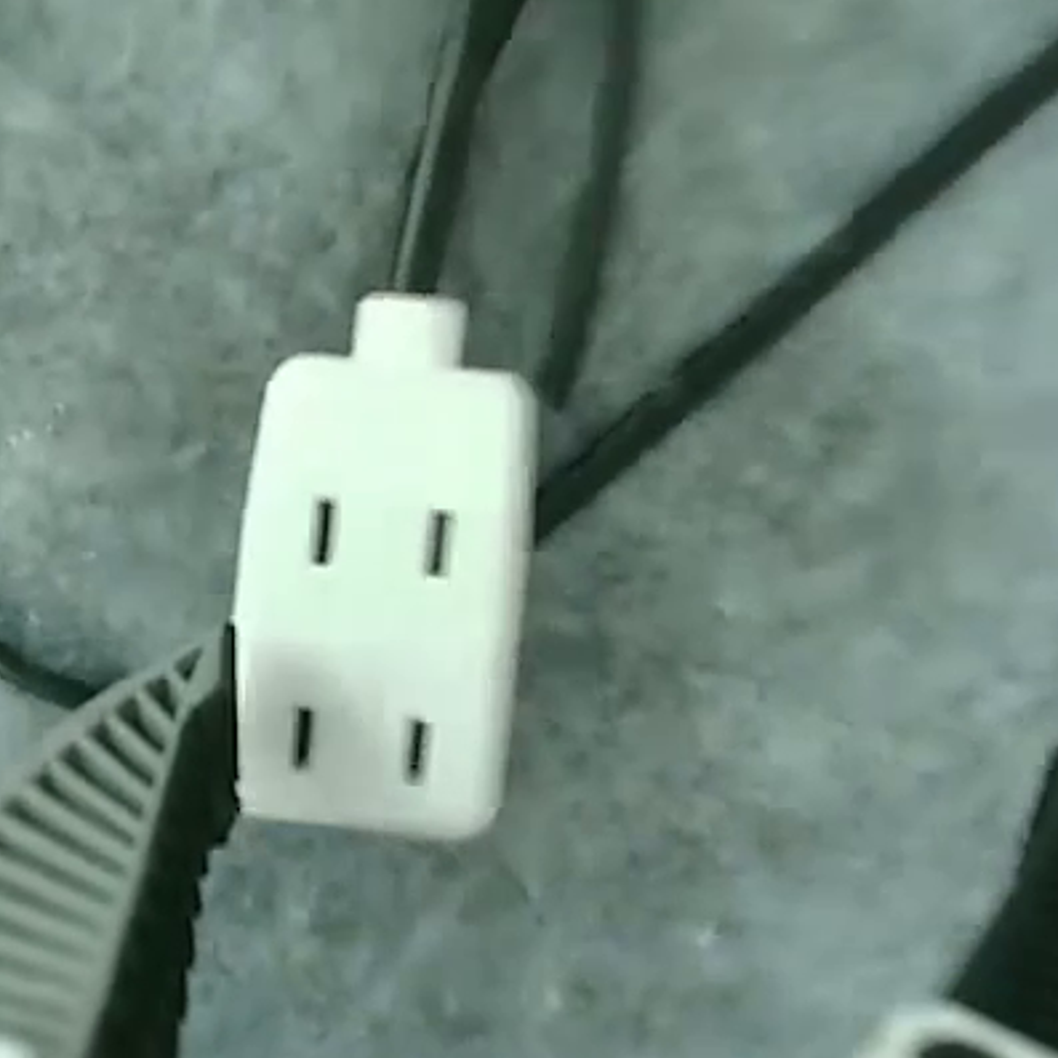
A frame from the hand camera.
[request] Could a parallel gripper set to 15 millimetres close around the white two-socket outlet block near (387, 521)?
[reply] No.
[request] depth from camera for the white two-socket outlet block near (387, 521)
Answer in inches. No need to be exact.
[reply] Approx. 5 inches.
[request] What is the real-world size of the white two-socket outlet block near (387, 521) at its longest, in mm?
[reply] Approx. 54 millimetres.
